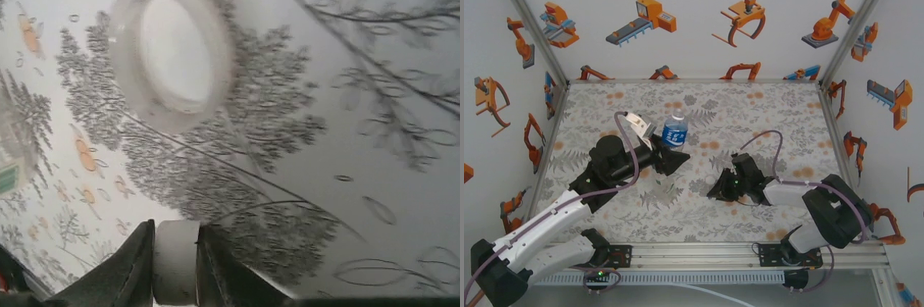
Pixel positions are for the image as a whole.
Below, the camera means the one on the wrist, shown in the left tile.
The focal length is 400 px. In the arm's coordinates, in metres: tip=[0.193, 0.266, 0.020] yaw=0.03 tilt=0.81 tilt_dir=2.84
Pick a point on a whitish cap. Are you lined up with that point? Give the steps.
Whitish cap: pixel (177, 265)
Going straight down, the gripper lands at: (176, 233)
Offset right in the picture ≈ 0.012 m
Offset up in the picture ≈ 0.001 m
Picture right, in the arm's axes = (cos(yaw), sin(yaw)) = (cos(0.03), sin(0.03)) = (1.000, 0.030)
Picture up, in the arm's axes = (-sin(yaw), cos(yaw)) = (-0.030, 1.000)
Move = offset right * picture right + offset up * picture up = 0.012 * (1.000, 0.030) + 0.001 * (-0.030, 1.000) = (0.012, 0.001) m
Goal = tip + move = (0.193, 0.266) + (0.012, 0.001) = (0.205, 0.267) m
Length of the move = sqrt(0.012^2 + 0.001^2) = 0.012 m
Lined up (within 0.02 m)? 0.012 < 0.02, so yes
